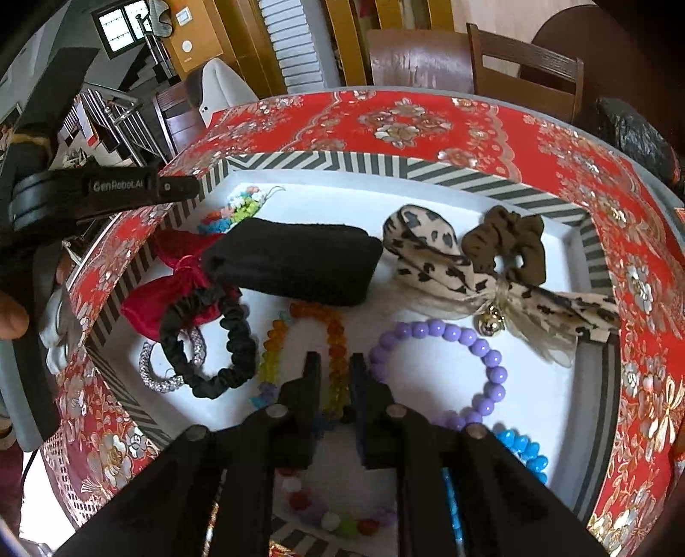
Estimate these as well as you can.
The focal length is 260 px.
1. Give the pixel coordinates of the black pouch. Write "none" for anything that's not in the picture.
(300,261)
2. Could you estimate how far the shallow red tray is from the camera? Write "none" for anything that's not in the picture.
none
